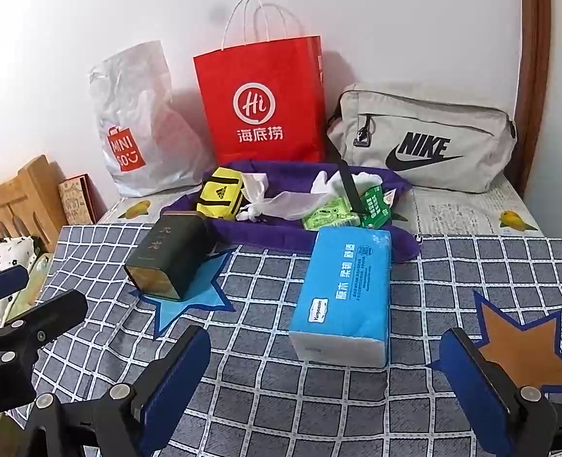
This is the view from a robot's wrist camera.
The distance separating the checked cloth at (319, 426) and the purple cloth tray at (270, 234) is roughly 10.2 inches.
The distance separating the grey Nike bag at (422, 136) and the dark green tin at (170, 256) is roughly 17.6 inches.
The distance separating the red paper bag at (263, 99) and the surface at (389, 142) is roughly 9.7 inches.
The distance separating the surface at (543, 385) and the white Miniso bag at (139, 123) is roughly 28.8 inches.
